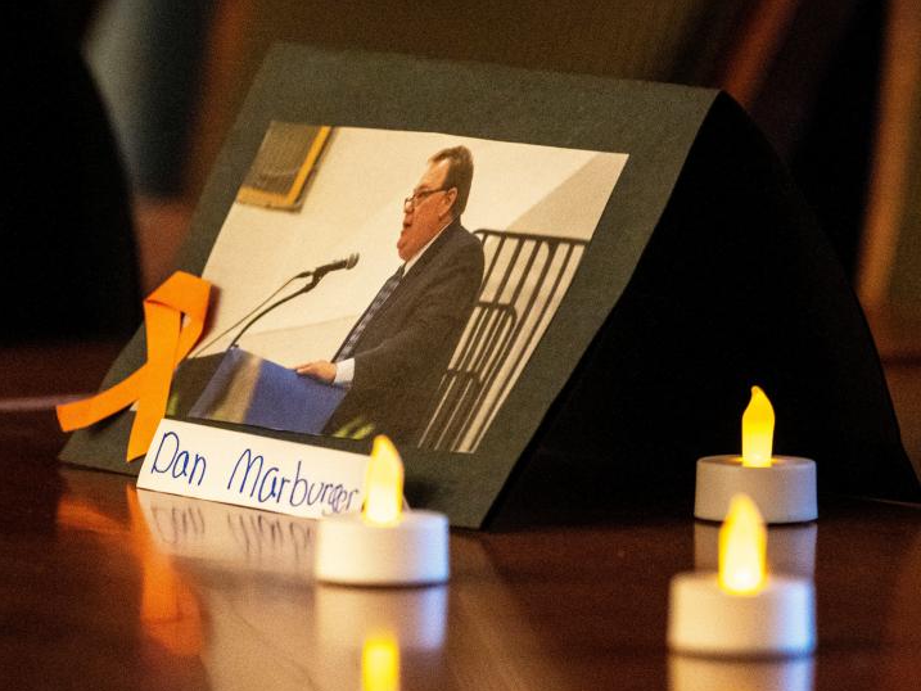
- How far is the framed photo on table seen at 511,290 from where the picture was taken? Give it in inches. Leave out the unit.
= 40
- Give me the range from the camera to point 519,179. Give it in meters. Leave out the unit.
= 1.03
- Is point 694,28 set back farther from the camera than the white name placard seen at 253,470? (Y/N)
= Y
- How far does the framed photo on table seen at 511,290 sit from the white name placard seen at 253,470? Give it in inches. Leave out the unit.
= 4
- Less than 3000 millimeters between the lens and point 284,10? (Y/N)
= Y
